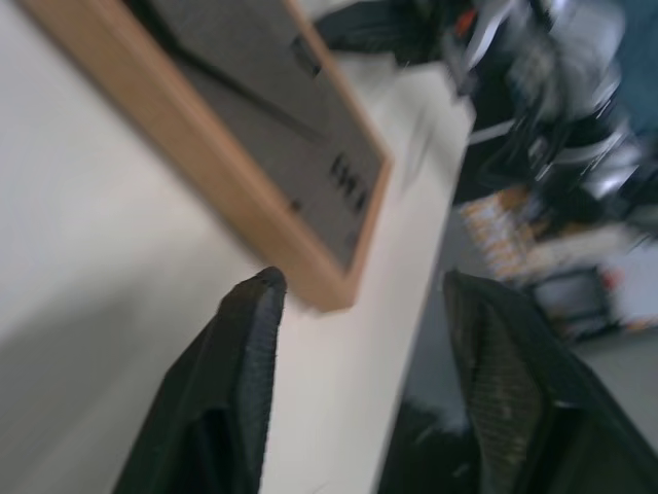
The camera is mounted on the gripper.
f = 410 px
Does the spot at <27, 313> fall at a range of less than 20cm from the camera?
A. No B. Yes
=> B
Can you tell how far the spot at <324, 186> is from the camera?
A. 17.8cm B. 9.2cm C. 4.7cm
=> A
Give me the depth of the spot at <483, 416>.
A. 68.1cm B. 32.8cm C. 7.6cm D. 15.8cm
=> C
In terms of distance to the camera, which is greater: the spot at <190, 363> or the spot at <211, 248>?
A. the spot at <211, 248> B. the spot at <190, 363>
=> A
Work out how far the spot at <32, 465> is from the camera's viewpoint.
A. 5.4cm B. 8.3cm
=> B
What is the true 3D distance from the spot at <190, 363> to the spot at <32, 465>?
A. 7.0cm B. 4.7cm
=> B
